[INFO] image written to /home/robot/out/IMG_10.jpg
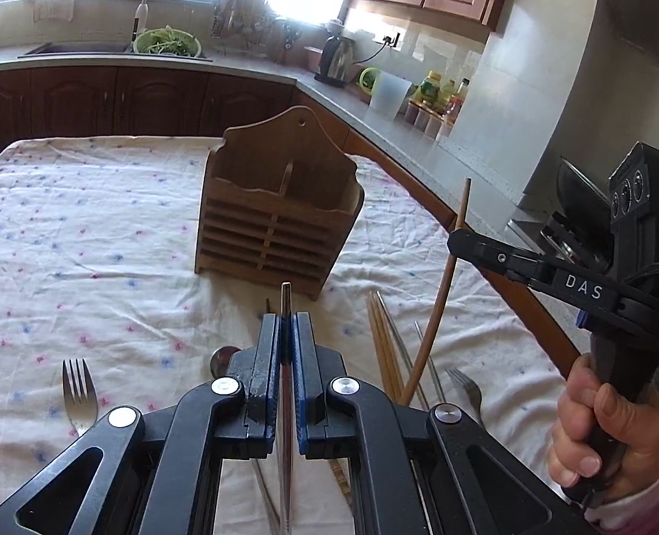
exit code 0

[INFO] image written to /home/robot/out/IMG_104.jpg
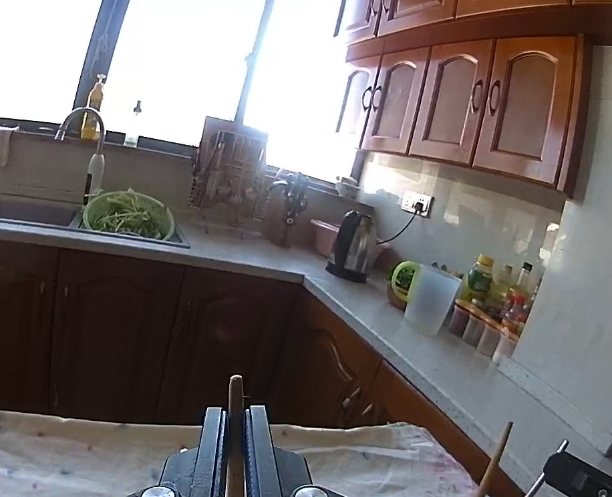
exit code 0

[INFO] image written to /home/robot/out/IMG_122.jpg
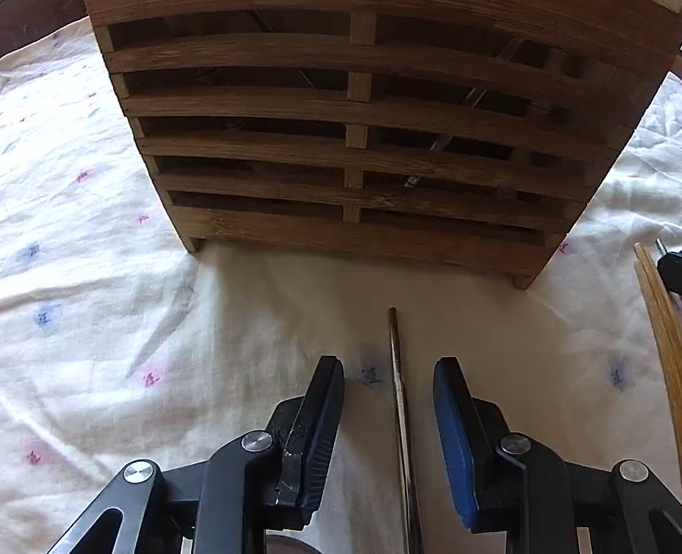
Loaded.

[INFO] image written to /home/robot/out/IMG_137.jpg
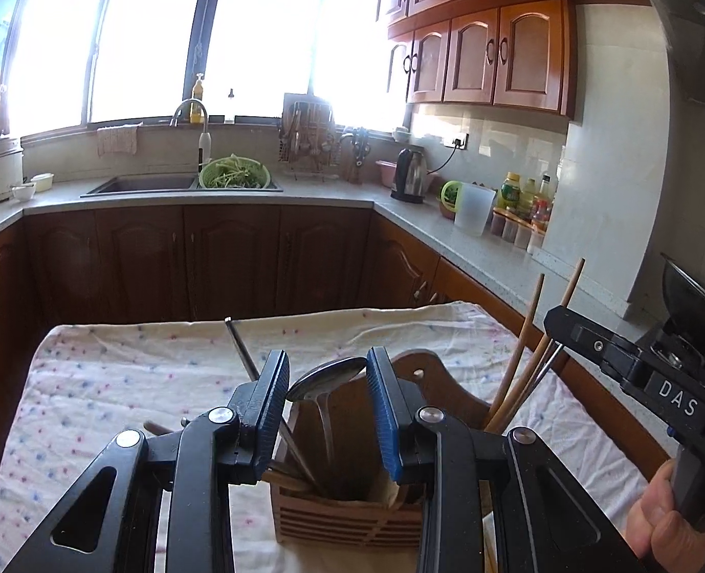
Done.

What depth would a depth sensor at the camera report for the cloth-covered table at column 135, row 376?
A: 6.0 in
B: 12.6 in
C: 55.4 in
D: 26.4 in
B
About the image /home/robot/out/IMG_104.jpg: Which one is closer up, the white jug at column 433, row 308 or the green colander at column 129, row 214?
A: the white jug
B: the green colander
A
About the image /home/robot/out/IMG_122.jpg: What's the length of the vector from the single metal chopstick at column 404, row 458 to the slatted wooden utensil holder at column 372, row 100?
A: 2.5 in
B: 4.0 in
B
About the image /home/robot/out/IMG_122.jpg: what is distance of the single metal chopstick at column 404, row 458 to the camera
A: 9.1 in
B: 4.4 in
B
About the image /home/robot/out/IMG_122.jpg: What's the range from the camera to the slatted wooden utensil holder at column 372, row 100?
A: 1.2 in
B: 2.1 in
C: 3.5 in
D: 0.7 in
C
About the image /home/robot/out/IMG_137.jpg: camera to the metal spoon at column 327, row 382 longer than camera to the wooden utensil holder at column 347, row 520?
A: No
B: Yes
A
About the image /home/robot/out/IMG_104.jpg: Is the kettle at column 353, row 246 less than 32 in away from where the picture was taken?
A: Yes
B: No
B
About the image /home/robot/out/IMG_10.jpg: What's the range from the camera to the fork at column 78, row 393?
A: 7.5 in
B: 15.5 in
A
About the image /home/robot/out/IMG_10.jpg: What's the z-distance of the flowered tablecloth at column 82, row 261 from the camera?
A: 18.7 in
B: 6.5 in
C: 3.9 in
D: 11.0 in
D
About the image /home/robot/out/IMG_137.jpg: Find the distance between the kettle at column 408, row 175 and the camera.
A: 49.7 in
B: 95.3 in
A
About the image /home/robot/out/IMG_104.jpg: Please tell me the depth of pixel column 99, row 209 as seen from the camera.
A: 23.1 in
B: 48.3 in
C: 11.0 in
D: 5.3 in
B
